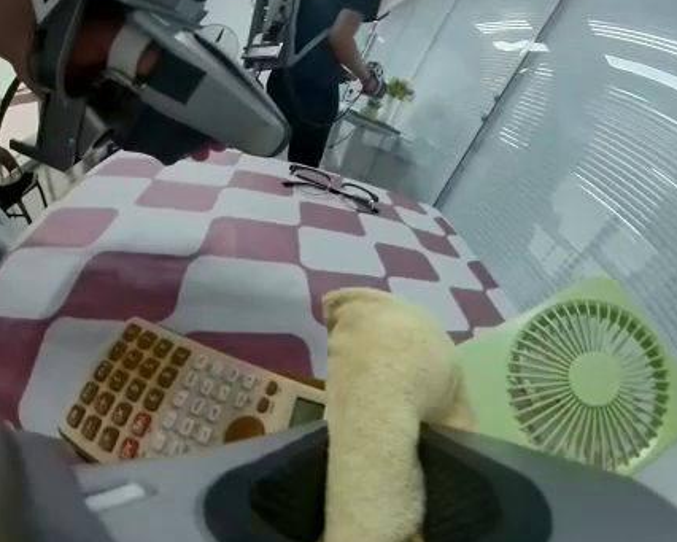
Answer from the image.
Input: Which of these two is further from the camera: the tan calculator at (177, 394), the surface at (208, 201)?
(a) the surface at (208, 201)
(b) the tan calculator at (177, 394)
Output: (a)
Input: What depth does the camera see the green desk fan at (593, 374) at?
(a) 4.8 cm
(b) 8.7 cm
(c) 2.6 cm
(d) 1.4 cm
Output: (b)
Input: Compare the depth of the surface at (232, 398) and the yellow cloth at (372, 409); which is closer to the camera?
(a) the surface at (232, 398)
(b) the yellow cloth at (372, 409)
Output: (b)
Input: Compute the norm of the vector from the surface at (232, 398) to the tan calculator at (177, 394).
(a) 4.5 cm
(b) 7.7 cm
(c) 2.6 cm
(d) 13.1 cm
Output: (c)
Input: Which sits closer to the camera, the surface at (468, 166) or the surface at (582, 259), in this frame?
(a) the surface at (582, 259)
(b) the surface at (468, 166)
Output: (a)
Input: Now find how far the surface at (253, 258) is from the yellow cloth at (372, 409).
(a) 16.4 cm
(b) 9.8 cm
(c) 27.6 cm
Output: (a)
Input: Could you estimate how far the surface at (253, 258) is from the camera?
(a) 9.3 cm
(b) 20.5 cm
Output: (b)
